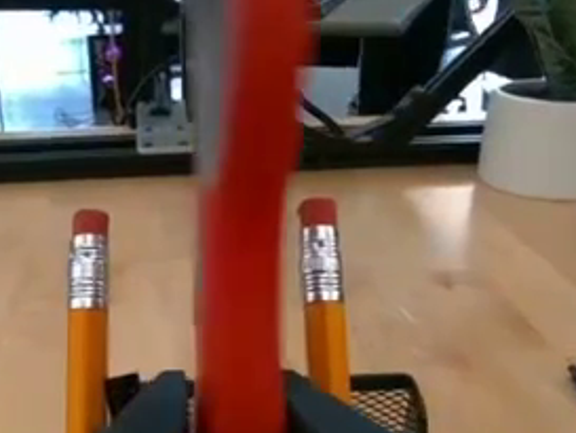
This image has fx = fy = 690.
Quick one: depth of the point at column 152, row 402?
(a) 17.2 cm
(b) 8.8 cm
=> (b)
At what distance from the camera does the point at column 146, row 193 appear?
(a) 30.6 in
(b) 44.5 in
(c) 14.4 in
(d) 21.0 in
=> (d)
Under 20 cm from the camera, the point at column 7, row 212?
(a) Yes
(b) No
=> (b)
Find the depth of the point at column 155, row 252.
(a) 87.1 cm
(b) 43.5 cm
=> (b)
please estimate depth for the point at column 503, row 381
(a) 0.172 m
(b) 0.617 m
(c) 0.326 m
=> (c)
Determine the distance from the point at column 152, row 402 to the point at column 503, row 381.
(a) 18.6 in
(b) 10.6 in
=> (b)
